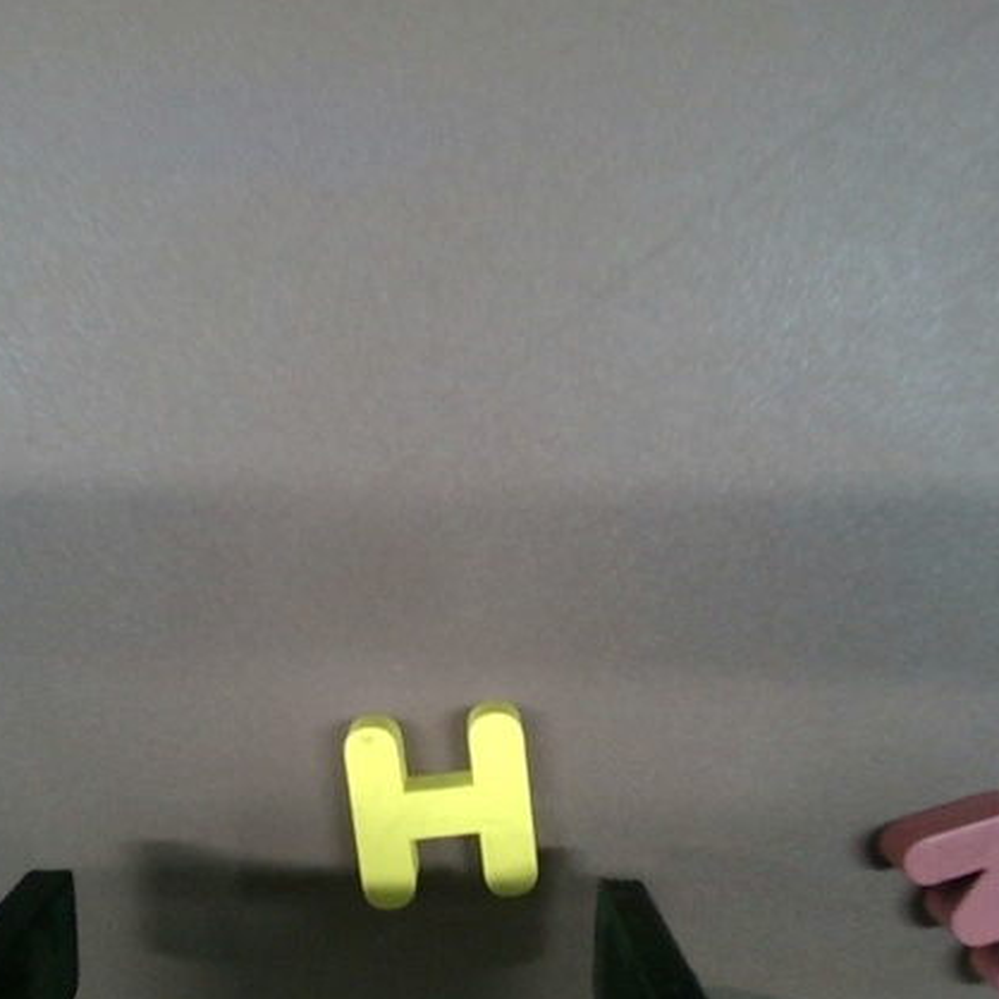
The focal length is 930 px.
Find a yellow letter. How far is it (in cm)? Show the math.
Pixel: (400, 811)
Opposite edges: (351, 817), (529, 795)
Size in the image = √((529 − 351)² + (817 − 795)²) = 179 px
True size ≈ 2.9 cm
Depth = focal length × true size / size in the image = 930 × 2.9 / 179 = 15.1 cm
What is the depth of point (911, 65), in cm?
14.1
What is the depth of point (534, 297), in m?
0.147
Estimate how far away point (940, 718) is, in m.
0.156
